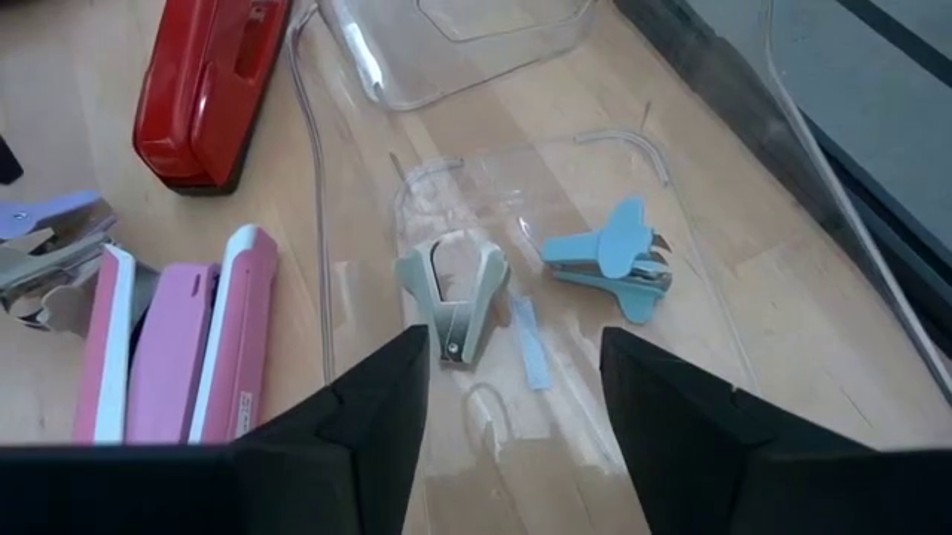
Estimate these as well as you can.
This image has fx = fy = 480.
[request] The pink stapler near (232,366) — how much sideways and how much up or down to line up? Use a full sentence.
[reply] To line the gripper up with the pink stapler near (232,366), it should move 11cm to the left and 5cm down.
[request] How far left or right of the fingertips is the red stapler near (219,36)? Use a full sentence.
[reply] The off-center distance of the red stapler near (219,36) from the gripper centerline is 15cm to the left.
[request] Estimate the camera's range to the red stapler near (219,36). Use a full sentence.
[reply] In camera coordinates, the red stapler near (219,36) has a depth of 26cm.
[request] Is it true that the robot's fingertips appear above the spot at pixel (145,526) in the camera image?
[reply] Yes.
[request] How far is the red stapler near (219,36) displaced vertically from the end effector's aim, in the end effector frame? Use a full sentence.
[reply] In the tool frame, the up-or-down offset from the tool line to the red stapler near (219,36) is 8cm up.
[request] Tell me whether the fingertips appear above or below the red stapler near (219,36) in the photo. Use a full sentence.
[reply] In the photo, the fingertips are below the red stapler near (219,36).
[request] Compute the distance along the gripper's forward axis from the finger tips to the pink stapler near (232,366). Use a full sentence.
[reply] The approach-axis offset between the TCP and the pink stapler near (232,366) is 8cm.
